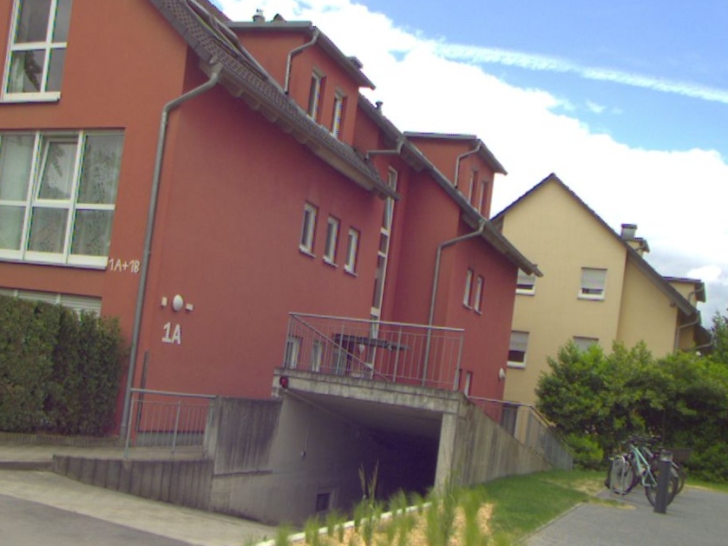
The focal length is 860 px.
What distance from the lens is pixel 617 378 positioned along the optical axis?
27.6 meters

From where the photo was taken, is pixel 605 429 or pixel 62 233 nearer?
pixel 62 233

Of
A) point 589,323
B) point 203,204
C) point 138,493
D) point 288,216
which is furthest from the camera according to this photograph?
point 589,323

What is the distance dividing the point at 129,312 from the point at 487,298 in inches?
582

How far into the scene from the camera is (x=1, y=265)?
14.6m

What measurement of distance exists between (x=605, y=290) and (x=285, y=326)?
776 inches

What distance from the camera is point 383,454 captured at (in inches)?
751

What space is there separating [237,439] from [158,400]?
1.50 m

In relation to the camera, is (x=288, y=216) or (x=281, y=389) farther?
(x=288, y=216)

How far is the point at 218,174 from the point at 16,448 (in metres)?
5.84

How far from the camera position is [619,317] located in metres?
33.5

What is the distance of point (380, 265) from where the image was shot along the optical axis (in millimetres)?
23268

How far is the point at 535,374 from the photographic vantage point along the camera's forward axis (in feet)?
112

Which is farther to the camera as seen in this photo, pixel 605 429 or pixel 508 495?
pixel 605 429

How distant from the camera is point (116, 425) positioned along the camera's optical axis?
1312 cm

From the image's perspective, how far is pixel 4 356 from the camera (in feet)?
36.8

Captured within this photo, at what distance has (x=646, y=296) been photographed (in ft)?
111

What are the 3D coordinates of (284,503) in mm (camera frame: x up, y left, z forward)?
(-3856, 1394, 14626)

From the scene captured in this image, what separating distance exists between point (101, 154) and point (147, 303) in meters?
2.92

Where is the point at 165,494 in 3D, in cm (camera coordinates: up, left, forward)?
(-291, 272, 1134)

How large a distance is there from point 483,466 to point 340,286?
6324 mm

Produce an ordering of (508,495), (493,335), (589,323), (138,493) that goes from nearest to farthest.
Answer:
(138,493), (508,495), (493,335), (589,323)

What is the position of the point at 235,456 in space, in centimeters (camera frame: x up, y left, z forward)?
(-272, 199, 1298)
